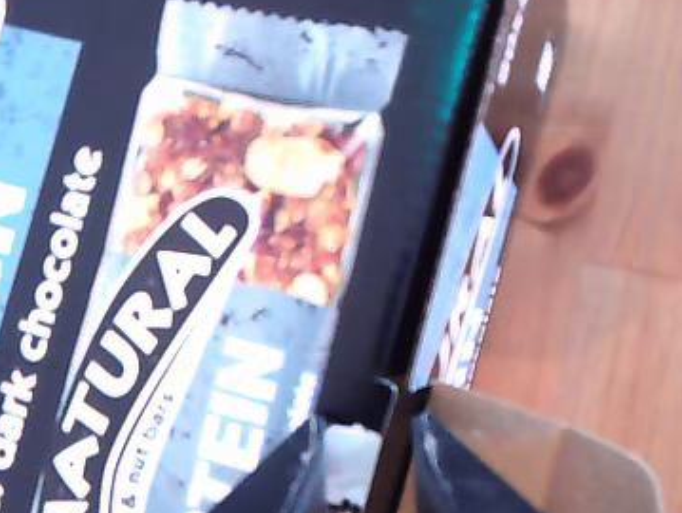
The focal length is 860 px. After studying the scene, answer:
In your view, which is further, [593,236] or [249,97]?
[593,236]

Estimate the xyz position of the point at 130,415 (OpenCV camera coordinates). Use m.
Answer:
(-0.033, 0.025, 0.136)

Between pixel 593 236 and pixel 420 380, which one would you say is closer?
pixel 420 380

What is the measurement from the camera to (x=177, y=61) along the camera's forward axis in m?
0.14

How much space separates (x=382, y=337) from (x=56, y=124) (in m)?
0.07

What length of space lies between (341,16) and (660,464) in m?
0.13

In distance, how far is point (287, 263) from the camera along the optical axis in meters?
0.13

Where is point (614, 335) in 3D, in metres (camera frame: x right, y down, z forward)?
(0.065, 0.019, 0.205)

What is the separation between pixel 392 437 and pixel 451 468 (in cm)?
1.9

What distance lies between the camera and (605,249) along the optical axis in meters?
0.21

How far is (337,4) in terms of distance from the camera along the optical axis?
0.13 meters

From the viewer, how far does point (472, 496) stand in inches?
4.03

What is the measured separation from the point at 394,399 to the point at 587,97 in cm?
11.8

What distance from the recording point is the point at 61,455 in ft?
0.45

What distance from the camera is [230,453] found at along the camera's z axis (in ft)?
0.43

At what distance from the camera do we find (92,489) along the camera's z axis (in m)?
0.14

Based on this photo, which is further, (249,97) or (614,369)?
(614,369)

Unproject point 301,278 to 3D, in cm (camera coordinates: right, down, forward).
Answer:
(-0.6, 0.3, 13.0)

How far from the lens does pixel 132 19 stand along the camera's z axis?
143mm

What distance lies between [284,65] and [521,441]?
0.07m

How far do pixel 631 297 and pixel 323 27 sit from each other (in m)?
0.11
